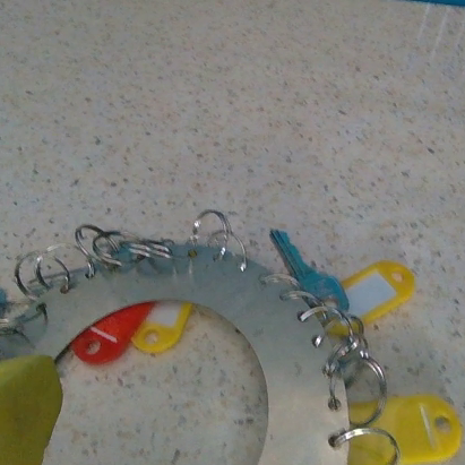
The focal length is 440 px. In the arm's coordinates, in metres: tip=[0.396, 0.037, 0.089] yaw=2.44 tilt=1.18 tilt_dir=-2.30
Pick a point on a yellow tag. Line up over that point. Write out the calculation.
Yellow tag: at (162, 329)
Going straight down, the gripper lands at: (268, 460)
Offset right in the image ≈ -0.043 m
Offset up in the image ≈ 0.048 m
Image right, in the arm's axes = (cos(yaw), sin(yaw)) = (cos(2.44), sin(2.44)) = (-0.764, 0.645)
Image up, in the arm's axes = (-sin(yaw), cos(yaw)) = (-0.645, -0.764)
Move = offset right · image right + offset up · image up = -0.043 · (-0.764, 0.645) + 0.048 · (-0.645, -0.764) = (0.002, -0.064) m
New position = tip + move = (0.396, 0.037) + (0.002, -0.064) = (0.398, -0.027) m
Length of the move = √(0.002² + (-0.064)²) = 0.064 m
Lined up before the move (within 0.02 m)? 0.064 ≥ 0.02, so no
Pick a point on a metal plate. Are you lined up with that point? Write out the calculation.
Metal plate: at (298, 450)
Going straight down, the gripper lands at: (268, 460)
Offset right in the image ≈ 0.010 m
Offset up in the image ≈ 0.003 m
Image right, in the arm's axes = (cos(yaw), sin(yaw)) = (cos(2.44), sin(2.44)) = (-0.764, 0.645)
Image up, in the arm's axes = (-sin(yaw), cos(yaw)) = (-0.645, -0.764)
Move = offset right · image right + offset up · image up = 0.010 · (-0.764, 0.645) + 0.003 · (-0.645, -0.764) = (-0.010, 0.004) m
New position = tip + move = (0.396, 0.037) + (-0.010, 0.004) = (0.386, 0.041) m
Length of the move = √((-0.010)² + 0.004²) = 0.011 m
Lined up (within 0.02 m)? 0.011 < 0.02, so yes
